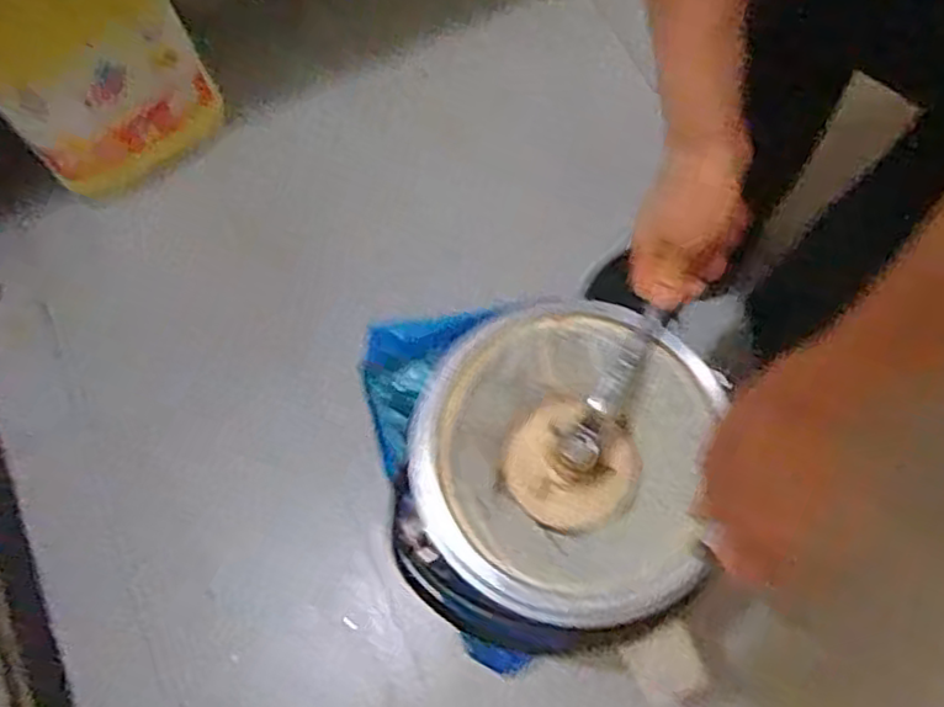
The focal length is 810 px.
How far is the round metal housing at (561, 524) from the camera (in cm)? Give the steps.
Edges: (558, 300), (558, 654)
True size: about 24.2 cm
Size in the image = 654 - 300 = 354 px
Depth = focal length * true size / size in the image = 810 * 24.2 / 354 = 55.4 cm
